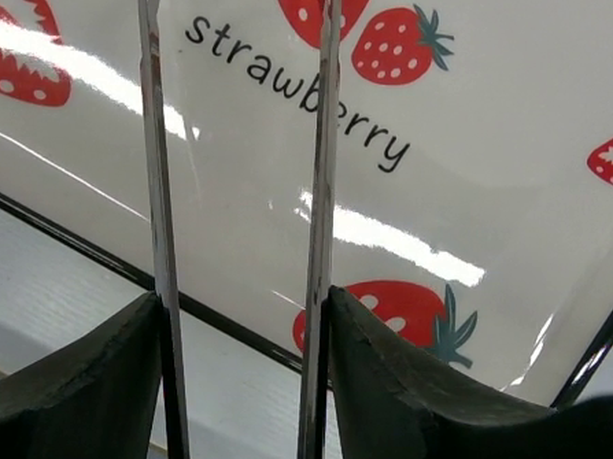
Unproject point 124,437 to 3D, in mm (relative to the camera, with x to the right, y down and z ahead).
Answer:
(-34, 39, 98)

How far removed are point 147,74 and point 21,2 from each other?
58 millimetres

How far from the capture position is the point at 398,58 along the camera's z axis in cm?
23.6

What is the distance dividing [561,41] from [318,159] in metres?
0.118

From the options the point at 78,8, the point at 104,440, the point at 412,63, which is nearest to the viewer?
the point at 104,440

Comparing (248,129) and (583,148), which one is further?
(583,148)

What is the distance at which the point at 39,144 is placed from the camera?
219 millimetres

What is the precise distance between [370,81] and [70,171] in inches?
5.27

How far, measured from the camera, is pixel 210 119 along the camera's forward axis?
0.228 m

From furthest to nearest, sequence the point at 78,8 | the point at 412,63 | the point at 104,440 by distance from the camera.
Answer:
1. the point at 412,63
2. the point at 78,8
3. the point at 104,440

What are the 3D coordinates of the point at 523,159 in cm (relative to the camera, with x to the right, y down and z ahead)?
(9.6, -3.1, 24.9)

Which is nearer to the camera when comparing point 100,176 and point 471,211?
point 100,176

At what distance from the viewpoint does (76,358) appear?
93mm

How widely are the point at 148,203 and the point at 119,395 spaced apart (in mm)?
144

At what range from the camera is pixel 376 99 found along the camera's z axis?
0.237 metres

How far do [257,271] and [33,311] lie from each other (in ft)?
0.330

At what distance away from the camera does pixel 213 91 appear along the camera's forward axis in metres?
0.227

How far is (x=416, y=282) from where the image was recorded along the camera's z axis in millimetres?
250

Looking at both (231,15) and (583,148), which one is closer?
(231,15)

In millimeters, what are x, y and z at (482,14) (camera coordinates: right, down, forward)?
(75, -92, 238)

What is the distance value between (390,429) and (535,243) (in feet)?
0.675

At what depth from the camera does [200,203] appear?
0.232 metres

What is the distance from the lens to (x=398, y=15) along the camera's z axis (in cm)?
23.3
